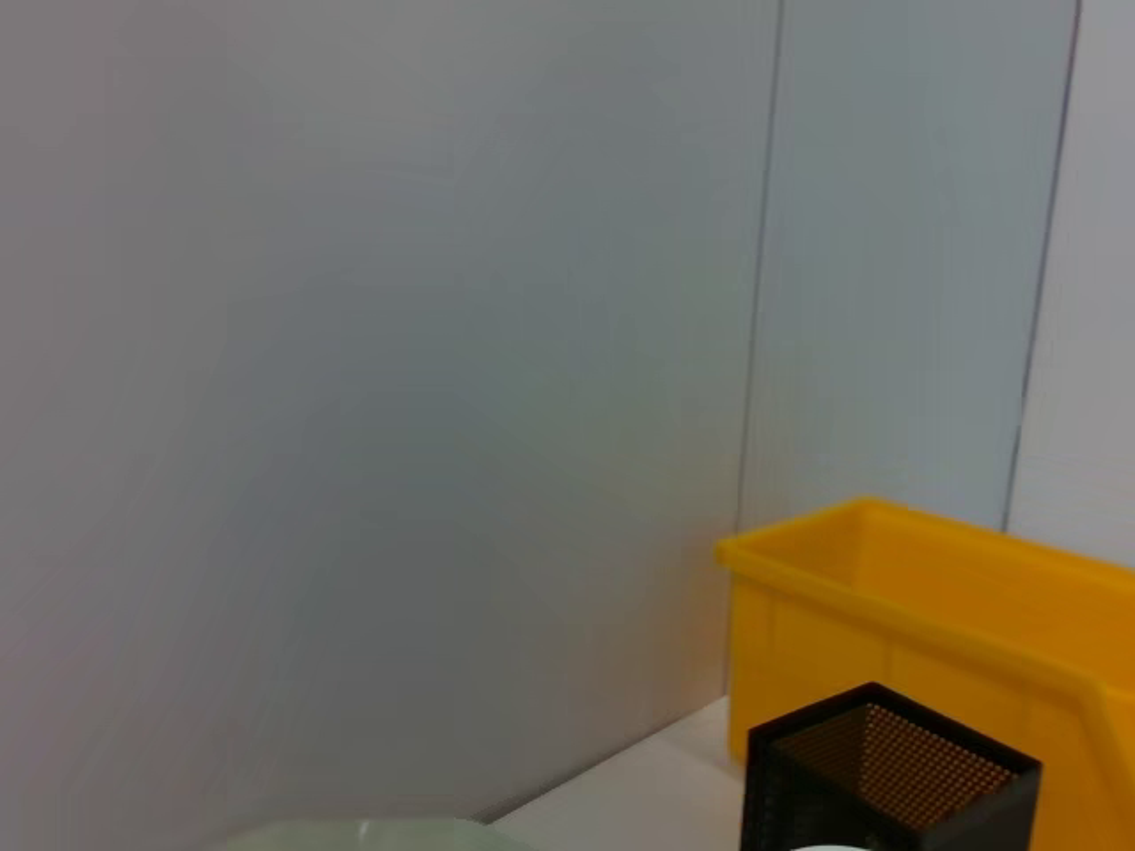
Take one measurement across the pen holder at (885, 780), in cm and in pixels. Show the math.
Actual size ≈ 9.9 cm
Edge pixels: (747, 767), (1040, 767)
Apparent size = 1040 - 747 = 293 px
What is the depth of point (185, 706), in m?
0.388
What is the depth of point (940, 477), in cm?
82.5
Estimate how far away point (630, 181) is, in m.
0.502
